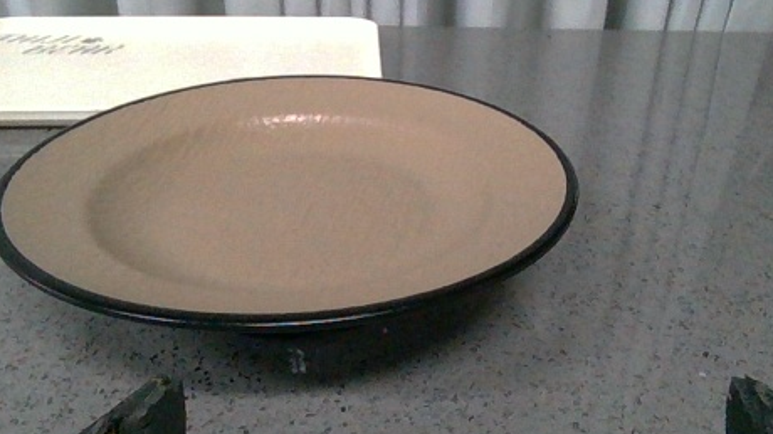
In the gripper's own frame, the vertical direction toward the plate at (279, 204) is down.
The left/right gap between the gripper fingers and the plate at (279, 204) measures 56mm left.
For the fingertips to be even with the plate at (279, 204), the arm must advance 189mm.
